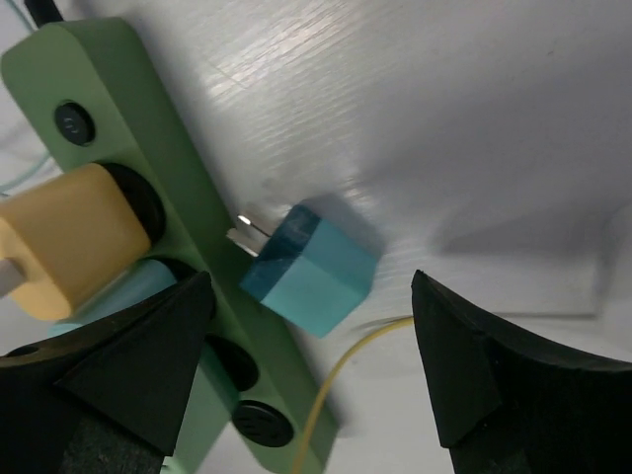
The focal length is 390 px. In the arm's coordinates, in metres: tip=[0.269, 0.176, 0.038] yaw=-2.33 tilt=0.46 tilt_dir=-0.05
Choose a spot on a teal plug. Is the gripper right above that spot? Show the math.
Teal plug: at (310, 274)
Going straight down, the gripper lands at: (313, 277)
Gap right in the image ≈ -0.001 m
Gap up in the image ≈ 0.001 m
Image right, in the arm's axes = (cos(yaw), sin(yaw)) = (cos(-2.33), sin(-2.33)) = (-0.688, -0.725)
Image up, in the arm's axes = (-sin(yaw), cos(yaw)) = (0.725, -0.688)
Move = gap right · image right + gap up · image up = -0.001 · (-0.688, -0.725) + 0.001 · (0.725, -0.688) = (0.001, 0.000) m
Target = tip + move = (0.269, 0.176) + (0.001, 0.000) = (0.270, 0.176) m
Distance to move = √(0.001² + 0.000²) = 0.001 m
Lined up (within 0.02 m)? 0.001 < 0.02, so yes
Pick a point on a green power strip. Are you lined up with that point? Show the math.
Green power strip: at (91, 63)
Going straight down, the gripper lands at: (313, 277)
Gap right in the image ≈ -0.076 m
Gap up in the image ≈ 0.076 m
Image right, in the arm's axes = (cos(yaw), sin(yaw)) = (cos(-2.33), sin(-2.33)) = (-0.688, -0.725)
Image up, in the arm's axes = (-sin(yaw), cos(yaw)) = (0.725, -0.688)
Move = gap right · image right + gap up · image up = -0.076 · (-0.688, -0.725) + 0.076 · (0.725, -0.688) = (0.107, 0.003) m
Target = tip + move = (0.269, 0.176) + (0.107, 0.003) = (0.376, 0.179) m
Distance to move = √(0.107² + 0.003²) = 0.107 m
Lined up (within 0.02 m)? 0.107 ≥ 0.02, so no
